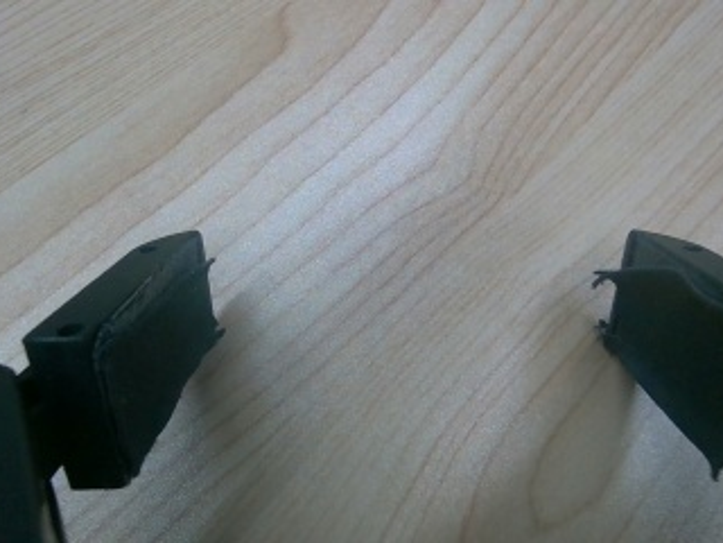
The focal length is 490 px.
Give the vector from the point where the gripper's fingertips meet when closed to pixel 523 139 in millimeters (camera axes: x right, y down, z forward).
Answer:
(26, -40, 5)

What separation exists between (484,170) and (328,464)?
0.240ft

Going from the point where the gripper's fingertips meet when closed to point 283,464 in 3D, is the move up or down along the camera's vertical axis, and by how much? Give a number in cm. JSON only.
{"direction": "down", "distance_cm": 2.8}

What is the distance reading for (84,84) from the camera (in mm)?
129

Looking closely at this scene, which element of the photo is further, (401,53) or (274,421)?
(401,53)

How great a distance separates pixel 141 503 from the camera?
88 millimetres

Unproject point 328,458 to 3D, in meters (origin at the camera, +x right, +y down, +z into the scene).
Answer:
(-0.006, 0.034, 0.090)

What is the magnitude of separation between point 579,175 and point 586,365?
4.6 centimetres

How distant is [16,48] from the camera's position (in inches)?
5.30

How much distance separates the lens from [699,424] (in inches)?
2.70

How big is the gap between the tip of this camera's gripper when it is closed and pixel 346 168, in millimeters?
36

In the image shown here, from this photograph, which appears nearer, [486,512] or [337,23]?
[486,512]

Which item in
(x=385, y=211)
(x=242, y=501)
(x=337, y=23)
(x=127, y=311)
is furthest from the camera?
(x=337, y=23)

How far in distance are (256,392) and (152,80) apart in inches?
3.44

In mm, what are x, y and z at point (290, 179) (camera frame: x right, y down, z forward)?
(-16, -21, 115)

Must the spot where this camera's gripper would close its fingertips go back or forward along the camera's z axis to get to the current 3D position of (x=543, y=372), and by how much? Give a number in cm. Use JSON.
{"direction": "back", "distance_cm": 1.8}

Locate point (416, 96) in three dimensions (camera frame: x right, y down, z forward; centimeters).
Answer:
(1.4, -4.5, 12.5)

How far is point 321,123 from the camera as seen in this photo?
0.12 m

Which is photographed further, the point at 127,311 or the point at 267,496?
the point at 267,496

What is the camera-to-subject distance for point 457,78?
0.13 meters

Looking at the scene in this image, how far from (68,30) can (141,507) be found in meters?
0.13

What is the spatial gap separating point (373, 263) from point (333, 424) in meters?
0.03

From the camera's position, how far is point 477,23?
0.14 metres

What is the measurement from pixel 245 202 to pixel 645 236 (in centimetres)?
8.2

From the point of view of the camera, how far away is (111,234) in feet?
0.36

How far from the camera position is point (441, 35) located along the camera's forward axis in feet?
0.44

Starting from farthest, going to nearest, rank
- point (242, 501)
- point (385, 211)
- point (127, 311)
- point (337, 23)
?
1. point (337, 23)
2. point (385, 211)
3. point (242, 501)
4. point (127, 311)
